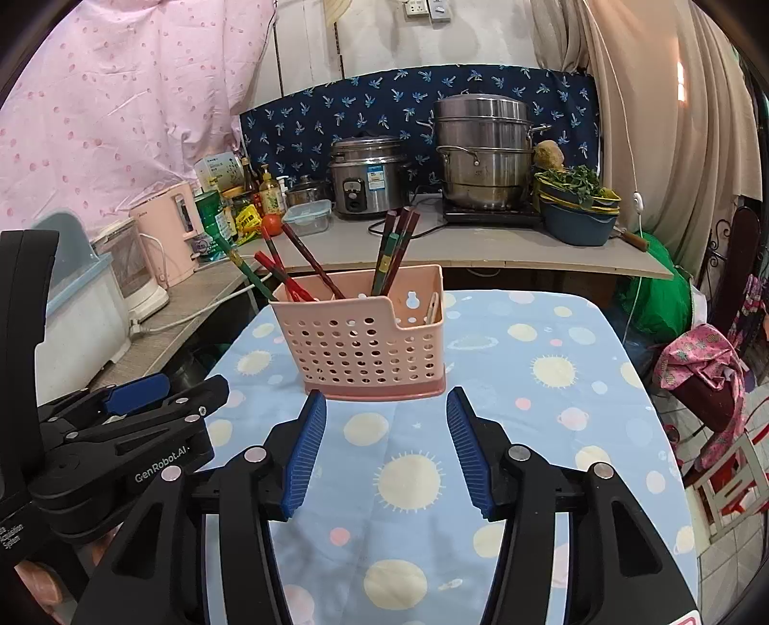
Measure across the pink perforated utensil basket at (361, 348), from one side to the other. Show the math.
True size ≈ 15.8 cm
Edge pixels: (355, 271), (366, 400)
Size in pixels = √((366 - 355)² + (400 - 271)²) = 129 px
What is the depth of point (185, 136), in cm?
72.4
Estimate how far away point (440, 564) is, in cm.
19.1
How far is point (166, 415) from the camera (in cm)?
9.6
